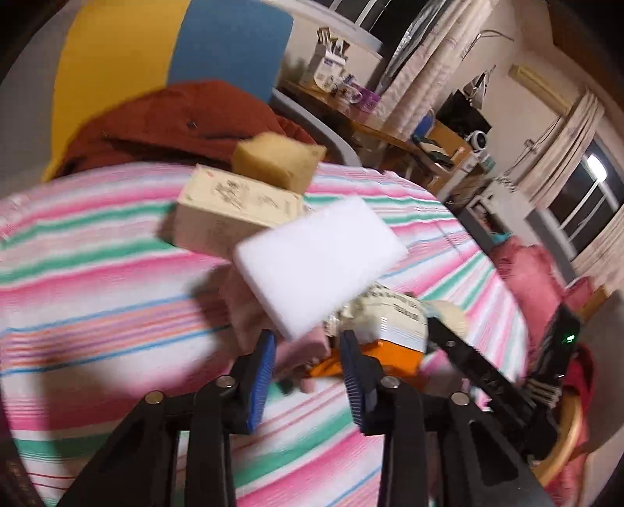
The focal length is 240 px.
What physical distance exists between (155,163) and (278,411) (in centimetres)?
27.6

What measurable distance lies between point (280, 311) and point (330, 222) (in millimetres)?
60

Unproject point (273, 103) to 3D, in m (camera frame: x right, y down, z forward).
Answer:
(-0.117, -0.579, 0.669)

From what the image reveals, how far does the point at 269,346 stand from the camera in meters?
0.101

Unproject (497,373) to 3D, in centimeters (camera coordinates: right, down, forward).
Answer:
(12.8, 6.8, 11.2)

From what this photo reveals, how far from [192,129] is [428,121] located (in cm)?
185.7

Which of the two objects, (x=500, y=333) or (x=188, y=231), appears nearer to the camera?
(x=188, y=231)

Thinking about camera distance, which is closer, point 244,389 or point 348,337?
point 244,389

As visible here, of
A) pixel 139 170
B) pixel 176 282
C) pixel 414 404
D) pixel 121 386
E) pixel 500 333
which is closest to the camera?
pixel 414 404

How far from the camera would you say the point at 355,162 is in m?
0.515

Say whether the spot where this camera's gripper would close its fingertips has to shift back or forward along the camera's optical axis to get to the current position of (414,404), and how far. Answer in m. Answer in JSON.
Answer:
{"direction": "back", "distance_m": 0.070}

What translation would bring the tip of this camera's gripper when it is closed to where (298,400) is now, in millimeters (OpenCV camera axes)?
(-5, 51, 12)

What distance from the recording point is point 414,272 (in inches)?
11.57

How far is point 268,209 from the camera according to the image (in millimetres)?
172

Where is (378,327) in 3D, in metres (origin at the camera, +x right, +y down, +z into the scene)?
(0.042, 0.033, 0.136)

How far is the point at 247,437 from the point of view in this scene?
114 mm

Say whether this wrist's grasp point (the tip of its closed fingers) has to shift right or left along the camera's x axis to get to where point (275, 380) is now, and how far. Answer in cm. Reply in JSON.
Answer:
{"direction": "left", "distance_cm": 2.1}

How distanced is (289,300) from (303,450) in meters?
0.100

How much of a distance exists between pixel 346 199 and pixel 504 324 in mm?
432

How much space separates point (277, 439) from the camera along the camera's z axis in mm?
120

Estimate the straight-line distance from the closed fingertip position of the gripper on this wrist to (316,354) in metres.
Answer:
0.013

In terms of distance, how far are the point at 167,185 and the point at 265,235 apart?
16.2 centimetres

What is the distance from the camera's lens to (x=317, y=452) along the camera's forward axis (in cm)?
12.2

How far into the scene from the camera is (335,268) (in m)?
0.126

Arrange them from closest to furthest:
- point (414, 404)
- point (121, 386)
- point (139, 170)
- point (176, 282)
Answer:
point (414, 404)
point (121, 386)
point (176, 282)
point (139, 170)

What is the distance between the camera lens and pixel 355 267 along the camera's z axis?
129 millimetres

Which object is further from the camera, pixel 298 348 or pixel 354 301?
pixel 354 301
